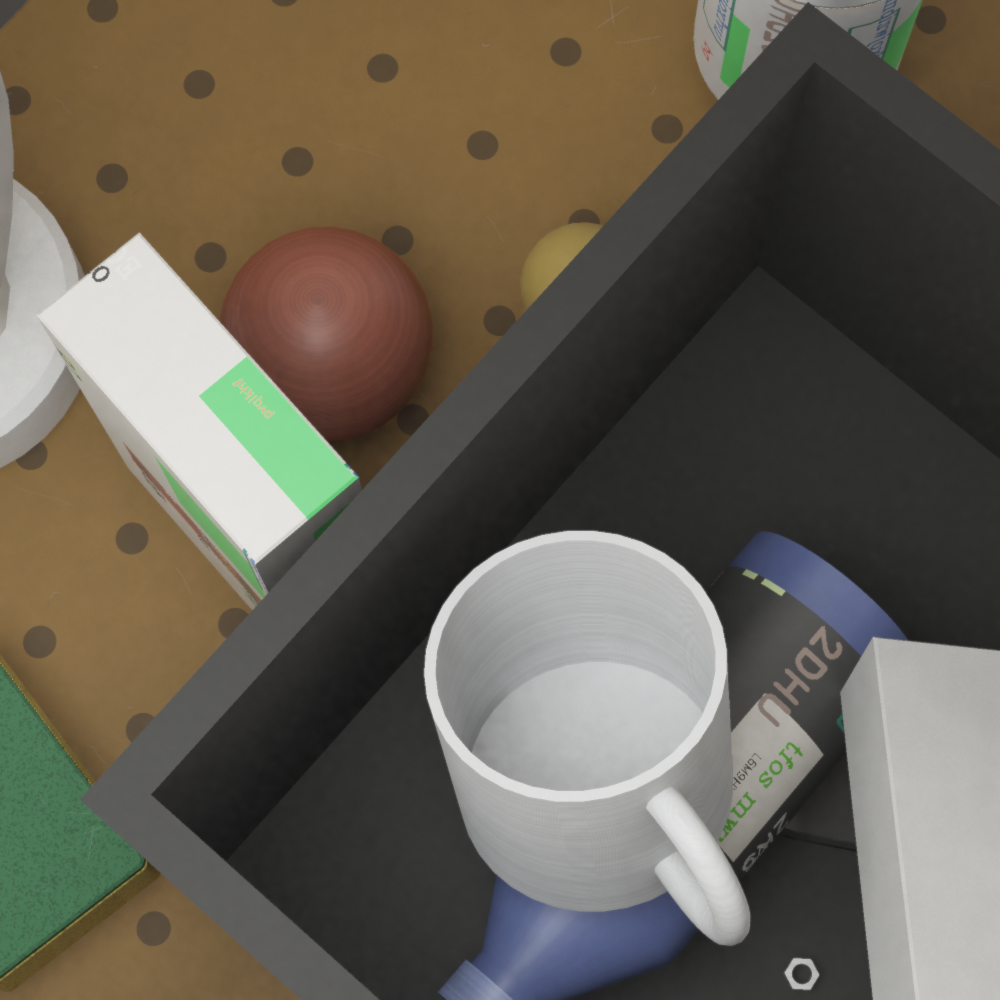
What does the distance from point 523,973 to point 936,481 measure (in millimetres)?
226

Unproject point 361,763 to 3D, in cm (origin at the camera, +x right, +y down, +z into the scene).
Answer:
(-4.6, 8.7, 79.8)

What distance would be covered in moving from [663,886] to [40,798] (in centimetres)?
20.4

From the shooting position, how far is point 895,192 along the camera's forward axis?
0.709 m

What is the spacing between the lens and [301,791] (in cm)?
79.5

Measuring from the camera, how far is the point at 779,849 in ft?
2.590

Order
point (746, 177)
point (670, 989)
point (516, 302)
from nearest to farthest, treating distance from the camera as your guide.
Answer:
point (746, 177) < point (670, 989) < point (516, 302)

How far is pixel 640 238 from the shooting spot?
0.665 meters

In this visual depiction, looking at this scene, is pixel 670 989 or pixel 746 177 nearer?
pixel 746 177

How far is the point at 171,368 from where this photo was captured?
66.4 centimetres

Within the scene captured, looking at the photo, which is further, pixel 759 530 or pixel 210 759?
pixel 759 530

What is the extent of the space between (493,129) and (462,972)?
303 millimetres

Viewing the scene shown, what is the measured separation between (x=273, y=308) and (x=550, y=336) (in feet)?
0.462

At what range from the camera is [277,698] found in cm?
67.6

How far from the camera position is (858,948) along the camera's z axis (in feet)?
2.563

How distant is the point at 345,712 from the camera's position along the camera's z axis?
2.562 ft

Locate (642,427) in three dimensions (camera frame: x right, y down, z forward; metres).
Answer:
(0.049, -0.025, 0.826)
